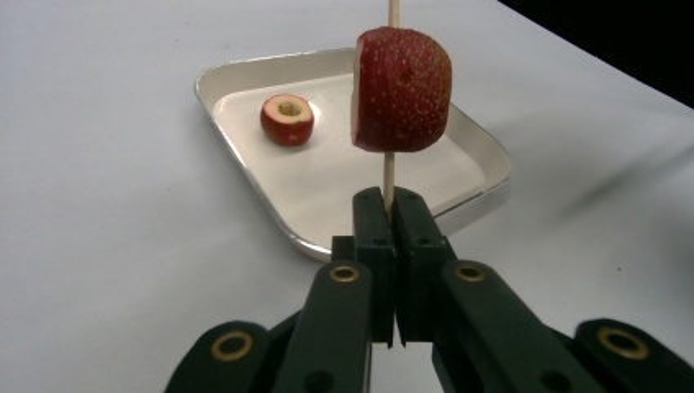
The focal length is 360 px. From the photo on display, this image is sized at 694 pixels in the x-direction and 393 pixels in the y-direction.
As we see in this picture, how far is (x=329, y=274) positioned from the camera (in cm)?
7.1

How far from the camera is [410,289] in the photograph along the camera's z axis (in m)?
0.075

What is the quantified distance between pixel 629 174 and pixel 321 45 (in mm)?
262

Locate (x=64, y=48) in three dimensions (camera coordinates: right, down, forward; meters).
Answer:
(-0.175, -0.092, 0.220)

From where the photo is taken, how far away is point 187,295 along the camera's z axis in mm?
134

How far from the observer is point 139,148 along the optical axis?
0.586 feet

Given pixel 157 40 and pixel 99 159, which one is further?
pixel 157 40

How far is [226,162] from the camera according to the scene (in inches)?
7.28

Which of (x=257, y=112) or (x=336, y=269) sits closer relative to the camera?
(x=336, y=269)

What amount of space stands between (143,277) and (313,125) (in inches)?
4.46

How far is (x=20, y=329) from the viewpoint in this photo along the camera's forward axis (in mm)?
115

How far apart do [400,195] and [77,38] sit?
0.253 metres

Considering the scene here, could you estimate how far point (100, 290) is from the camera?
0.129m

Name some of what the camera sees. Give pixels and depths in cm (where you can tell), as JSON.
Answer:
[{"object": "tray", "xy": [344, 172], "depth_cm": 19.5}, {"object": "thin wooden skewer", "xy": [390, 172]}]

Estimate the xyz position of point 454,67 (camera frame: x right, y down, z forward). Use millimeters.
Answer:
(101, -119, 328)

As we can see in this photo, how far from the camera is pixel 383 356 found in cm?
13.5

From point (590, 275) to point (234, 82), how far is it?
0.231m

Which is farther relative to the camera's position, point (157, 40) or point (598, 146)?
point (598, 146)
